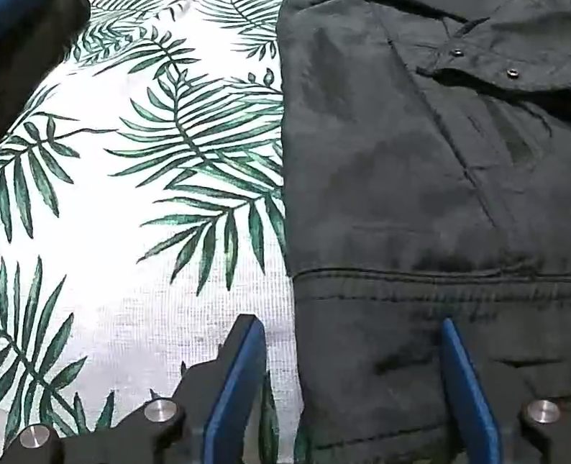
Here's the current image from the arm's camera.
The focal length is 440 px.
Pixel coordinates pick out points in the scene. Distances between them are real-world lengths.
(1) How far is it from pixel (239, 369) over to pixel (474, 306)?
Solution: 6.8 centimetres
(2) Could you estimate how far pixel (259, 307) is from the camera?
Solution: 12.9 centimetres
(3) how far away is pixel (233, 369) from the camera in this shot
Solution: 9.6 centimetres
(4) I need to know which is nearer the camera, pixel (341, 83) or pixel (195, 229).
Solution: pixel (195, 229)
